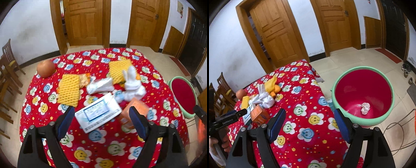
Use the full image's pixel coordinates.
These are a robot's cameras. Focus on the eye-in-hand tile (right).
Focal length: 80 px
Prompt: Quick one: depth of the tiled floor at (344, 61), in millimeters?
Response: 1327

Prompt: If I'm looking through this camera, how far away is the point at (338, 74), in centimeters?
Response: 112.6

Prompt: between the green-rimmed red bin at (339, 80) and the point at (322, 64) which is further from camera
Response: point at (322, 64)

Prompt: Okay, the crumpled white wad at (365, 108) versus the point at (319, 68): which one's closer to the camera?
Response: crumpled white wad at (365, 108)

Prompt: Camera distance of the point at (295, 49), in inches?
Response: 60.2

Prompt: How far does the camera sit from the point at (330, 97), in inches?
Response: 34.7

